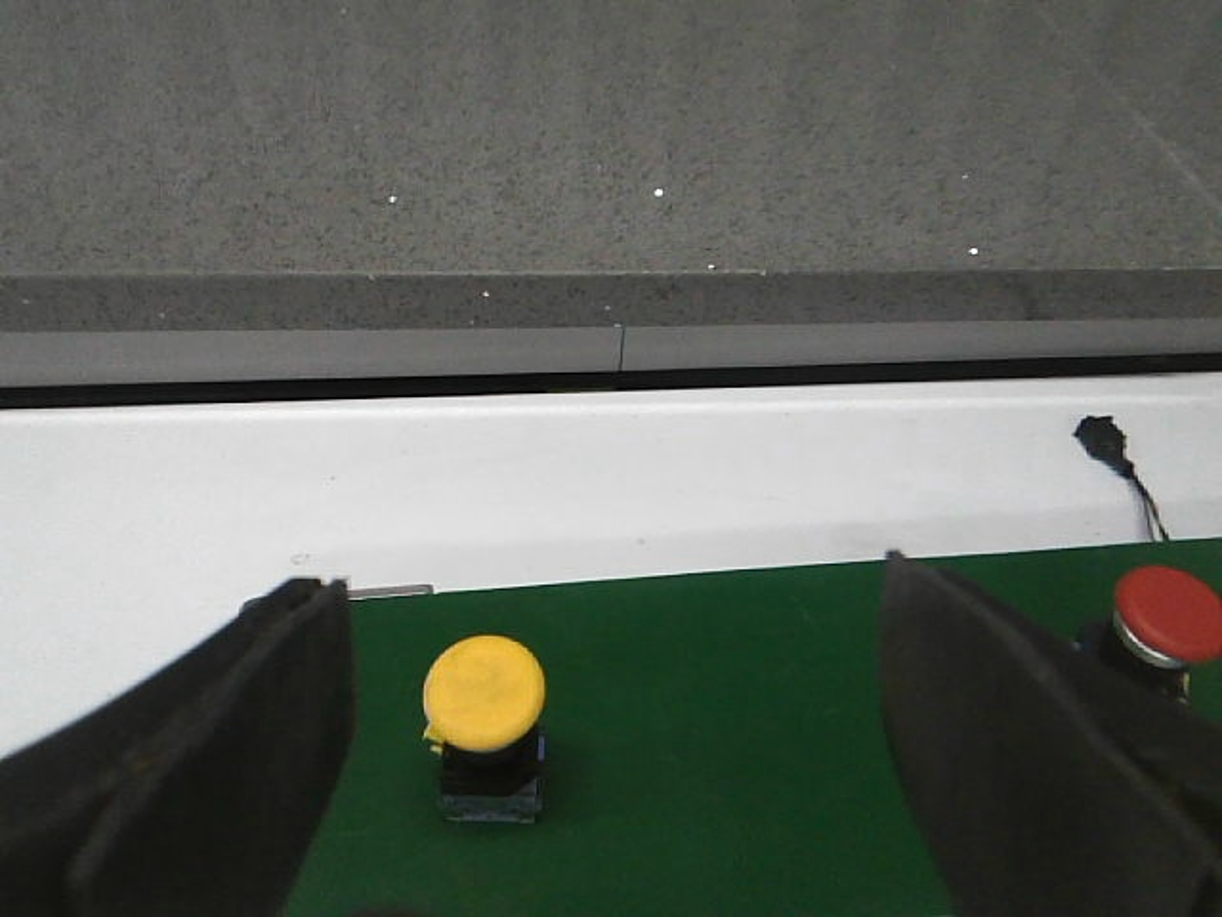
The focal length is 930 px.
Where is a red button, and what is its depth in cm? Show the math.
Location: (1169, 610)
Edge pixels: (1168, 568), (1168, 656)
Apparent size = 656 - 568 = 88 px
Real size ≈ 3.3 cm
Distance from the camera = focal length × real size / apparent size = 930 × 3.3 / 88 = 34.9 cm
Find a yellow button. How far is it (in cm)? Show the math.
Location: (485, 682)
Edge pixels: (424, 693), (543, 693)
Apparent size = 543 - 424 = 119 px
Real size ≈ 3.6 cm
Distance from the camera = focal length × real size / apparent size = 930 × 3.6 / 119 = 28.1 cm
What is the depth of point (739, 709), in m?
0.37
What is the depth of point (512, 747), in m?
0.30
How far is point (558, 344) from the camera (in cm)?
56.7
